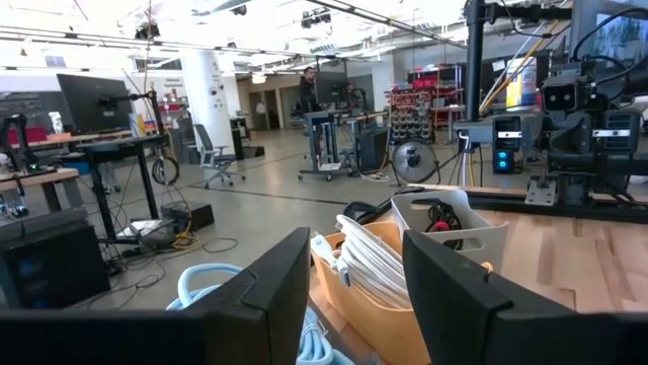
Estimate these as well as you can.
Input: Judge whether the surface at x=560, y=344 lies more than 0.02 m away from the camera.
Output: yes
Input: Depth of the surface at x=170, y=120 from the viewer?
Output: 5.08 m
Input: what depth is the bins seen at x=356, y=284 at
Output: 0.36 m
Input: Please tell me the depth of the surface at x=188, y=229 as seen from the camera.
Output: 3.27 m
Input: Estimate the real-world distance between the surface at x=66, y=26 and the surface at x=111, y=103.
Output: 3.10 m
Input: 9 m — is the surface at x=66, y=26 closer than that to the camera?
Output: yes
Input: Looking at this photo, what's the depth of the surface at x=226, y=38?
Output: 5.14 m
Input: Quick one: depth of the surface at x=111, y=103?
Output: 2.51 m
